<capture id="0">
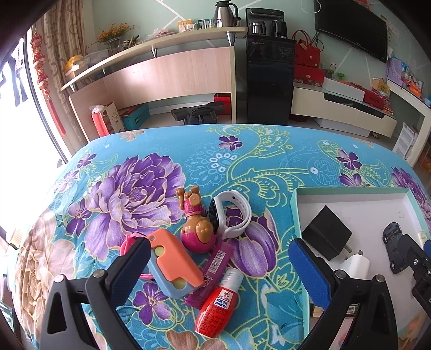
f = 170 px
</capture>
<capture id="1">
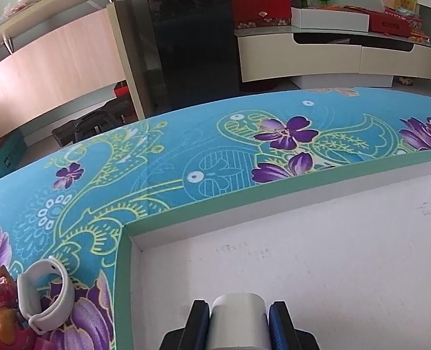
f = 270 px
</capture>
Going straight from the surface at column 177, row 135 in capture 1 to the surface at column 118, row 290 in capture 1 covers 0.193 meters.
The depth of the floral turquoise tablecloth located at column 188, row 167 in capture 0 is 0.267 meters.
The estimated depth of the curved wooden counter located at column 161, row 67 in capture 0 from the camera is 1.002 meters.
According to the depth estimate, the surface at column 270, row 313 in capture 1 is 0.102 meters from the camera.
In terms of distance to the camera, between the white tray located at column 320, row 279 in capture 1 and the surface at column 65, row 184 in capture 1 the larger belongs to the surface at column 65, row 184 in capture 1.
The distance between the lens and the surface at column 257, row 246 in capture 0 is 0.179 meters.
